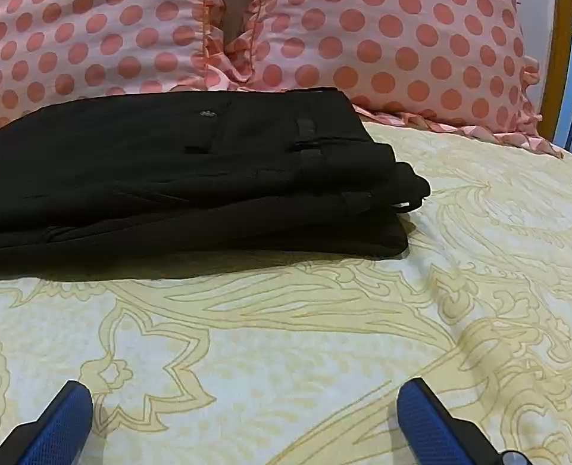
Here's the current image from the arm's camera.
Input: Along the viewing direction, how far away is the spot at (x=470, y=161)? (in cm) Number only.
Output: 32.6
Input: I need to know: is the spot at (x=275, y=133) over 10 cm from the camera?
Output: Yep
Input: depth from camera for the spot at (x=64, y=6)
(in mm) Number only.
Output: 343
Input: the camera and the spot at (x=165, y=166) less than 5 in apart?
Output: Nope
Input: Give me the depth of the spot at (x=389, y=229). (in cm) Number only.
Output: 18.1
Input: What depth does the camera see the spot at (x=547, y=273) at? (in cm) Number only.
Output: 17.9
